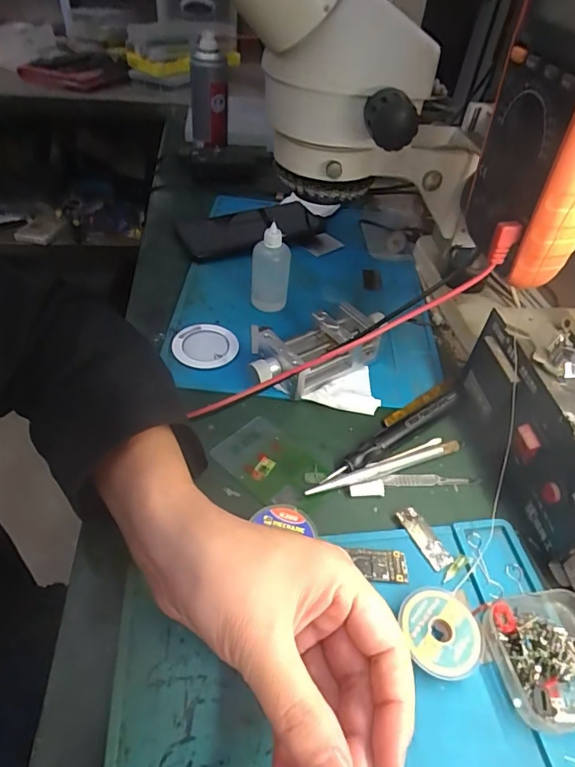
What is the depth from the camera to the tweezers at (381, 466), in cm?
33.9
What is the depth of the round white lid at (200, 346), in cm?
41.7
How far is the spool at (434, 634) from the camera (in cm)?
25.8
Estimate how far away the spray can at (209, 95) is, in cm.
67.4
